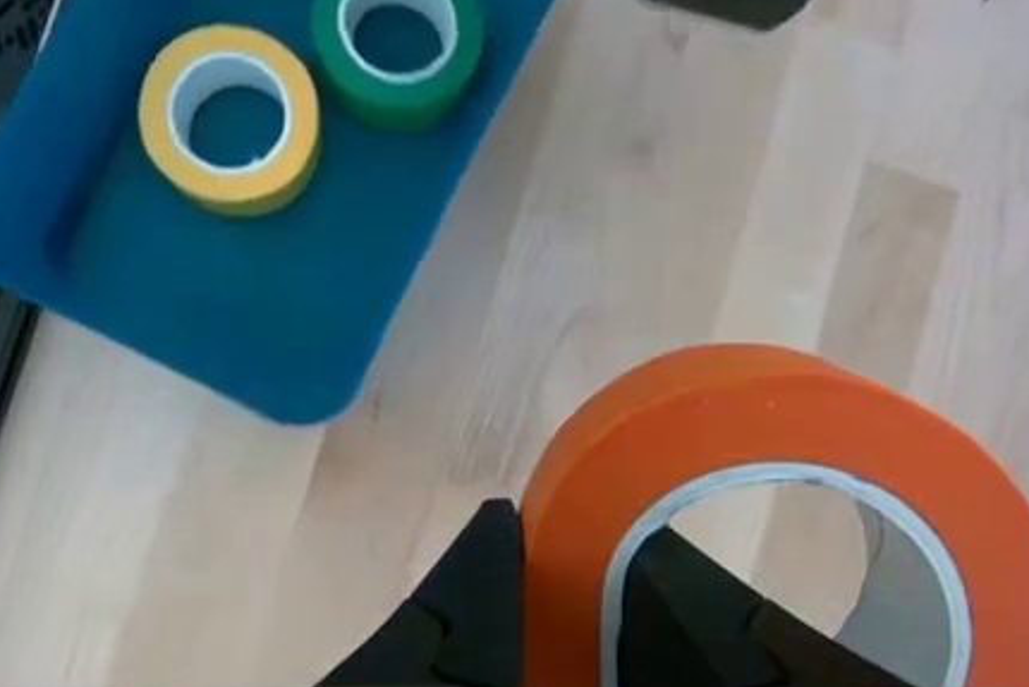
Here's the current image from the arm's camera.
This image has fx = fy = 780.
Going straight from the yellow tape roll at (221,58) to the orange tape roll at (731,417) covers 24.8 cm.
Measured from the camera, the closer of the yellow tape roll at (221,58) and the orange tape roll at (731,417) is the orange tape roll.
The breadth of the yellow tape roll at (221,58) is about 6.1 cm.
